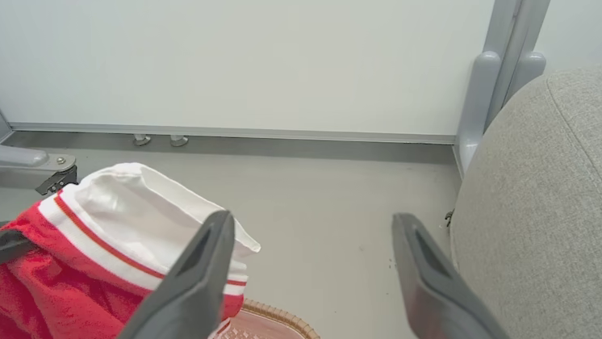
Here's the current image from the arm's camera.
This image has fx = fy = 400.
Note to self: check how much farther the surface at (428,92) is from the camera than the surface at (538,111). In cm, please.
~33.0 cm.
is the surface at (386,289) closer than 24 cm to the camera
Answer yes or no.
No.
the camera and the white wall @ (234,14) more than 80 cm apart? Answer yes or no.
No.
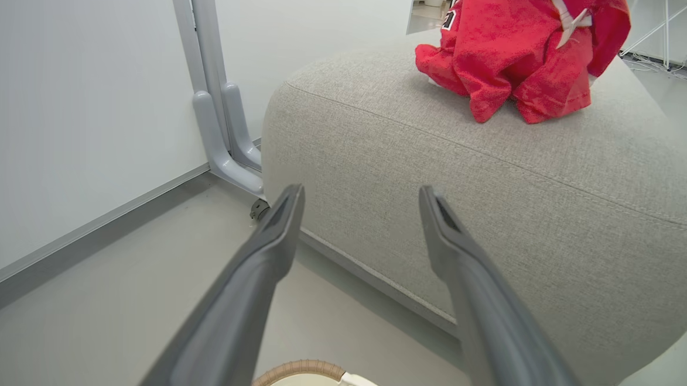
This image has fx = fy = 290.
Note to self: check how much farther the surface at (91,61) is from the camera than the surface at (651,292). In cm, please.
~17.1 cm.
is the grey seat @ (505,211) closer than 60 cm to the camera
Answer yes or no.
Yes.
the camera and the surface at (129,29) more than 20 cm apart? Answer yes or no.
Yes.
